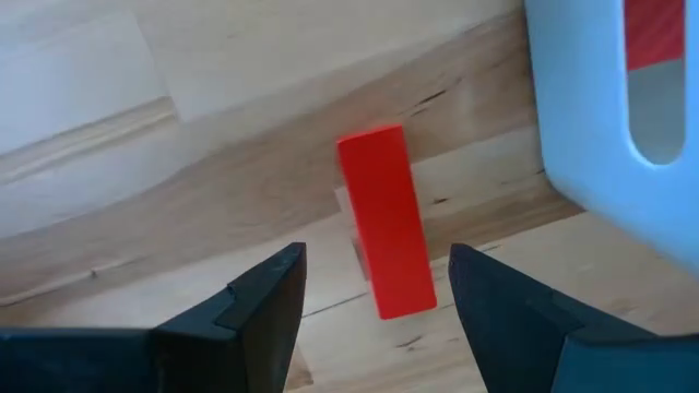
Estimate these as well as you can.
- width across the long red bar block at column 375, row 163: 0.024 m
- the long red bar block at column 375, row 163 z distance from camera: 0.131 m
